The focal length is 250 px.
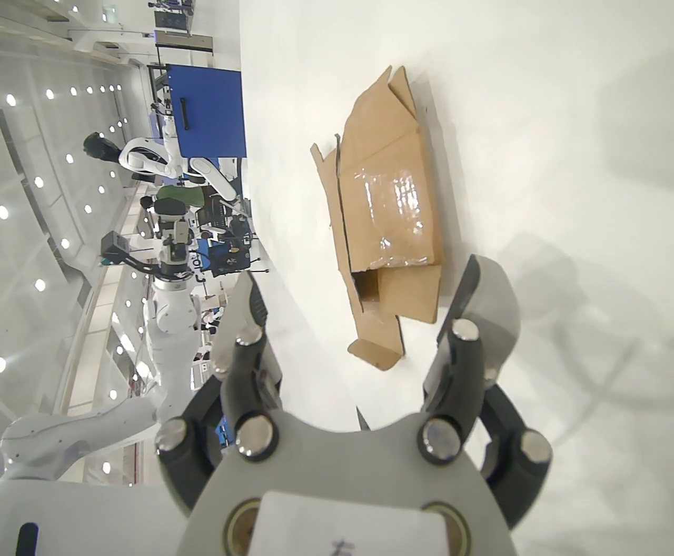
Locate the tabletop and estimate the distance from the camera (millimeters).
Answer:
(526, 104), 111 millimeters

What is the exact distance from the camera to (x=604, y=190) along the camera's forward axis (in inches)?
3.68

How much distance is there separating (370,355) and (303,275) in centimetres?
19.3

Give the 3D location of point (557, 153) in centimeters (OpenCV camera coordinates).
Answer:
(9.3, -4.7, 10.5)

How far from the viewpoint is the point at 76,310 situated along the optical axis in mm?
4859

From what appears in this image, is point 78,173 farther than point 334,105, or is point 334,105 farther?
point 78,173

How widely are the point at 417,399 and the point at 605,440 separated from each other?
0.418ft

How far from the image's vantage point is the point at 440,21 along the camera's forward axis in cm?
13.8

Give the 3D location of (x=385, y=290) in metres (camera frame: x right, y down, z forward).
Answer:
(0.034, 0.021, 0.197)

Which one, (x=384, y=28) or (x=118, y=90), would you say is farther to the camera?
(x=118, y=90)

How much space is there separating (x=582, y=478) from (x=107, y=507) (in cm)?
62.5

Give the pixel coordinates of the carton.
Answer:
(389, 200)

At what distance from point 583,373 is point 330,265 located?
0.239 meters

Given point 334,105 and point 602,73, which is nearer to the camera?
point 602,73

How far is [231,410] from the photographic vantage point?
0.066 meters

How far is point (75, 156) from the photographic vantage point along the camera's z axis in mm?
4728

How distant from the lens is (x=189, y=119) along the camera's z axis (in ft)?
3.957

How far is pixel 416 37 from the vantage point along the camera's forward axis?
0.154 meters

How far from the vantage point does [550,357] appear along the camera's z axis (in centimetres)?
12.0
